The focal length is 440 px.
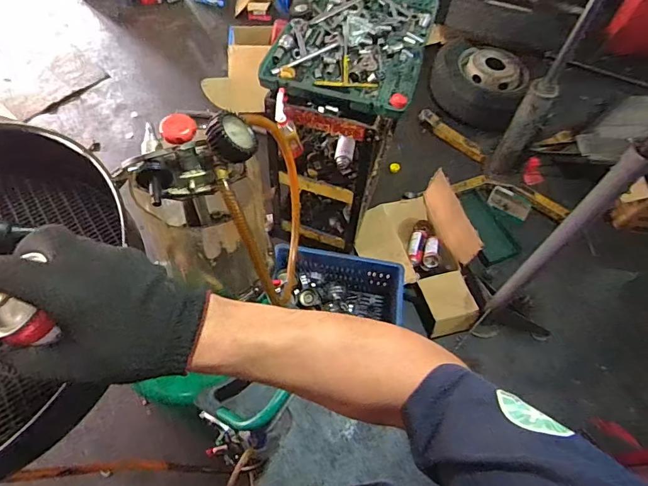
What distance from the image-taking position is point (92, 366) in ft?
1.002

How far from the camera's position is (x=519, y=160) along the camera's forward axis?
2.237 meters

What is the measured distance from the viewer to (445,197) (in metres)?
1.890

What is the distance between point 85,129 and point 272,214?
125.2cm

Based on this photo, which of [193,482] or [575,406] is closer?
[193,482]

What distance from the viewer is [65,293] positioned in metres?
0.293

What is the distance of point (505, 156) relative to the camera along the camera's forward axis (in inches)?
88.72

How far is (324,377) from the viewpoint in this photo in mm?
369

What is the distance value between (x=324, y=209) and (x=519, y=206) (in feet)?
3.478

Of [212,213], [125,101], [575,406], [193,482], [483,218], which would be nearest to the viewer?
[212,213]

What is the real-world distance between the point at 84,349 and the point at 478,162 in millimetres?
2326

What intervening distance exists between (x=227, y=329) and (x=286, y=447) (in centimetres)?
135.6

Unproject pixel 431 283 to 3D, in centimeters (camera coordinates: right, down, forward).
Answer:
(43.7, 16.6, 178.5)

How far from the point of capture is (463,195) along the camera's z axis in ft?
7.203

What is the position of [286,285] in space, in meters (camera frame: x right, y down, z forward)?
(-0.087, 0.098, 1.003)

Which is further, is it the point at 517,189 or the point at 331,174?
the point at 517,189

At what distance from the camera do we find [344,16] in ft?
5.089

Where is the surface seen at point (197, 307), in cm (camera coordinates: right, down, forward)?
(-10.0, 5.1, 34.5)

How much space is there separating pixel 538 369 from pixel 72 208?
1722mm

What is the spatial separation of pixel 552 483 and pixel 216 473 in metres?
1.450

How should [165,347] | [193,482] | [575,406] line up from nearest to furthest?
1. [165,347]
2. [193,482]
3. [575,406]

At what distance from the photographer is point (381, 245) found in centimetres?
194.1

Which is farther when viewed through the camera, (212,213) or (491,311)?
(491,311)
